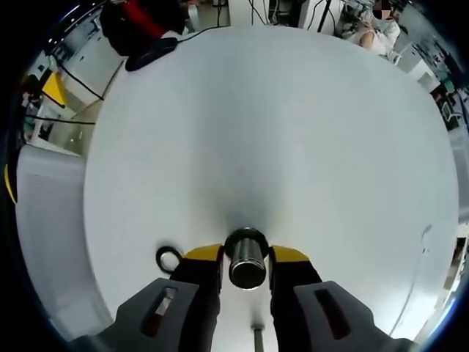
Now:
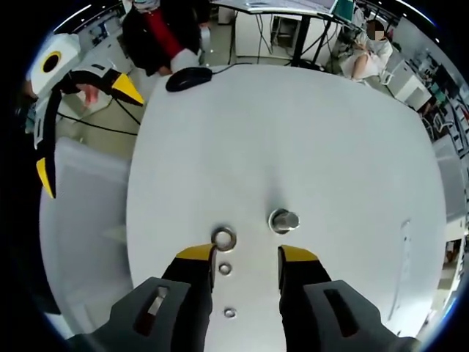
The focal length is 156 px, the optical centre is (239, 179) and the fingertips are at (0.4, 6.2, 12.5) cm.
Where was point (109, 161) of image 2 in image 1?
[67, 163]
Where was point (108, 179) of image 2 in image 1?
[66, 180]
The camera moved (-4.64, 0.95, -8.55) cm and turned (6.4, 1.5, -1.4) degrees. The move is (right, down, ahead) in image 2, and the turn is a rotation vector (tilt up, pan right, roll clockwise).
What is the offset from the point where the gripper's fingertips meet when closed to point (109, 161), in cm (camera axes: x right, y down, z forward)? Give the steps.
In image 1: (67, 163)
Lens distortion: too large to triangulate
Estimated depth ≈ 20.6 cm
Right of the camera ≈ -23.5 cm
Down from the camera ≈ -3.1 cm
From the fingertips = (right, down, depth) − fingertips = (-23.5, -3.1, 20.6) − (0.4, 6.2, 12.5) = (-23.9, -9.3, 8.1) cm
Between the fingers? no
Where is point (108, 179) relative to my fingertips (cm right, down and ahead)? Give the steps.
In image 1: (66, 180)
Lens distortion: too large to triangulate
Estimated depth ≈ 20.8 cm
Right of the camera ≈ -23.8 cm
Down from the camera ≈ 0.0 cm
From the fingertips = (right, down, depth) − fingertips = (-23.8, 0.0, 20.8) − (0.4, 6.2, 12.5) = (-24.2, -6.2, 8.3) cm
Between the fingers? no
